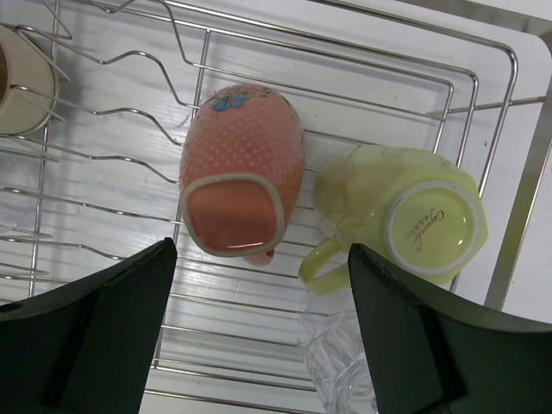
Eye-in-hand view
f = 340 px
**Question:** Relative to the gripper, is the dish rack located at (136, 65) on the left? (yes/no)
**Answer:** Yes

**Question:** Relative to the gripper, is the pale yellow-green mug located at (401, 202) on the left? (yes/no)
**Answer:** No

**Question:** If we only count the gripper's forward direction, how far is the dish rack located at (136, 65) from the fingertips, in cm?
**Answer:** About 18.1 cm

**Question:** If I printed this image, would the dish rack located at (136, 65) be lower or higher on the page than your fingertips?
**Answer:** Higher

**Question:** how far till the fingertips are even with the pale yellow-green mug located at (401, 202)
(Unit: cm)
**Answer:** About 2.3 cm

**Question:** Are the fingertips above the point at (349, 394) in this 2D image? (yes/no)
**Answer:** Yes

